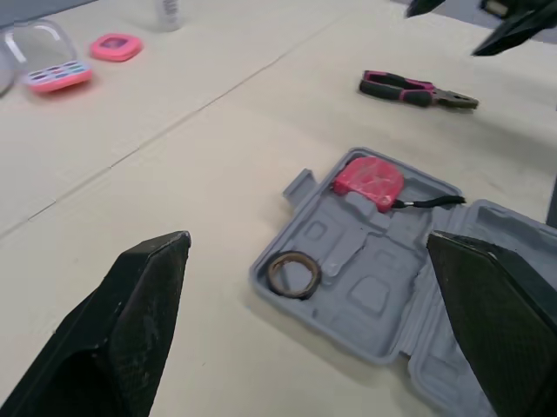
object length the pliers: 6.0 inches
